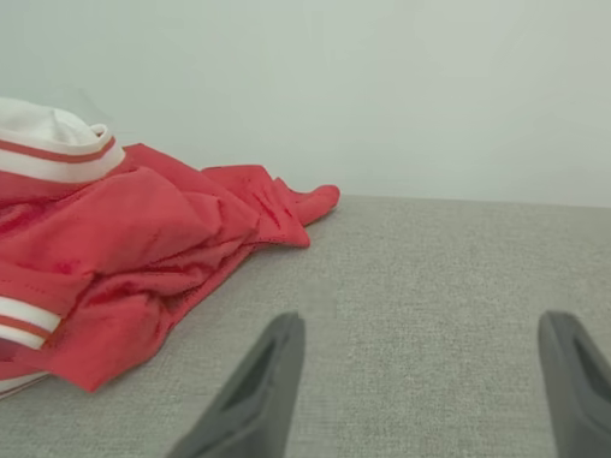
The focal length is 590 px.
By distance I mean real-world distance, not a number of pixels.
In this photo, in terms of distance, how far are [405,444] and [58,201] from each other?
0.599ft

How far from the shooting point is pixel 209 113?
0.623 m

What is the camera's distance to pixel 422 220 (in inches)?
15.66

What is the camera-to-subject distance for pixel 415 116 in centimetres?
58.9

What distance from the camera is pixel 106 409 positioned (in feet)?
0.815

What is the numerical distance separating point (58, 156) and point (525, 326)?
22.4cm

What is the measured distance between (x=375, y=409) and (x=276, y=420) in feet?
0.510

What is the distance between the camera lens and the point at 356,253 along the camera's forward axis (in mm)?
352

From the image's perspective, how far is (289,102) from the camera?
1.984ft

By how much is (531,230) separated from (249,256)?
0.187m

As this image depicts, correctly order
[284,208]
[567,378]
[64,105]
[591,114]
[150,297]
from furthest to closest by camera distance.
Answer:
[64,105]
[591,114]
[284,208]
[150,297]
[567,378]

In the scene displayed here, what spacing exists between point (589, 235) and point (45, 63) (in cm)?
52.9

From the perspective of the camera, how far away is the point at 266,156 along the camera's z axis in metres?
0.630

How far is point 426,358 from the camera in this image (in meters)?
0.256

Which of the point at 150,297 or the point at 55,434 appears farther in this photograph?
the point at 150,297

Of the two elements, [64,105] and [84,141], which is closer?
[84,141]

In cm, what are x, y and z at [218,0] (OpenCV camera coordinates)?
(-7.5, -20.5, 58.1)

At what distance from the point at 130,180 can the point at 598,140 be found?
0.468 m

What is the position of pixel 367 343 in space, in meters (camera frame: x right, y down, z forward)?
(0.029, 0.054, 0.270)

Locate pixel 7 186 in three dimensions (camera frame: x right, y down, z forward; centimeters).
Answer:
(-11.8, -1.6, 26.0)

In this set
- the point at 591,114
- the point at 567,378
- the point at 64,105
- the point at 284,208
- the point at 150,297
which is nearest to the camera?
the point at 567,378

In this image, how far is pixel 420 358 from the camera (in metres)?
0.257

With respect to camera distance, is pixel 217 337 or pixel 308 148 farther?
pixel 308 148
